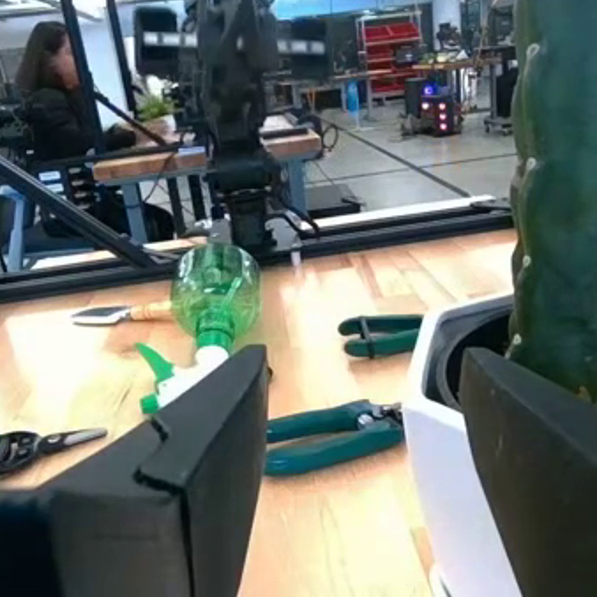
gripper move toward the dark green handle near 290,461: 3 cm left, 18 cm down, 20 cm forward
